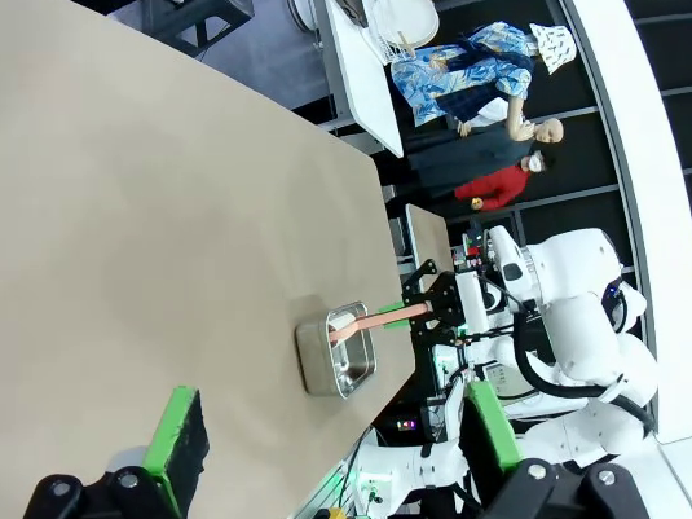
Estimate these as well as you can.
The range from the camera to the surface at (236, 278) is 54.8 centimetres.
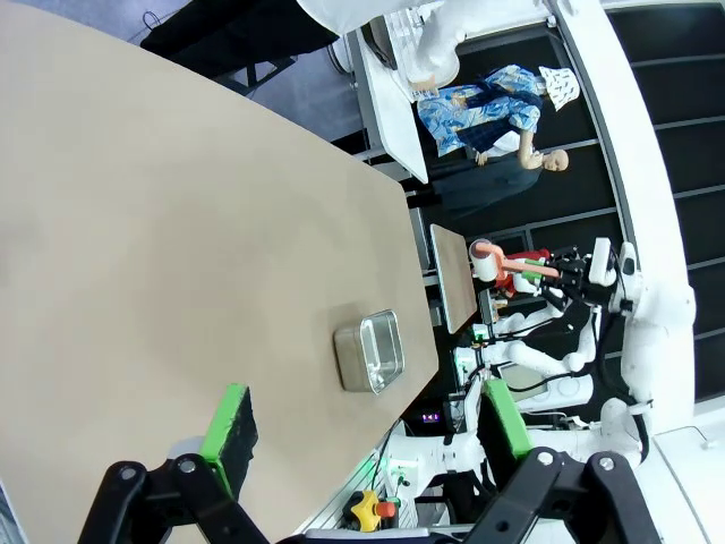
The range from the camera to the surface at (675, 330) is 59.0 centimetres.
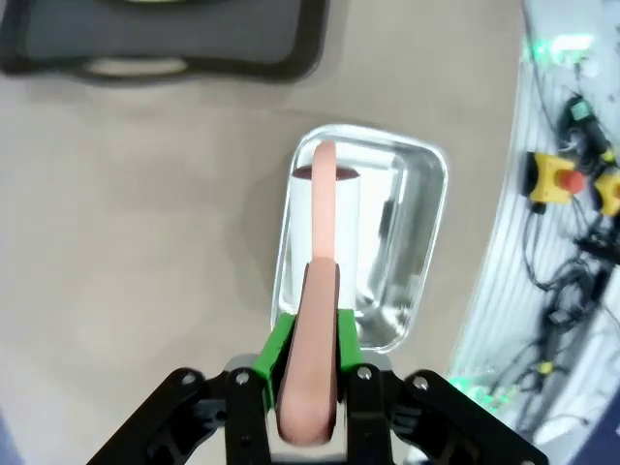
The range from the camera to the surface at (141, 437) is 7.9 centimetres.
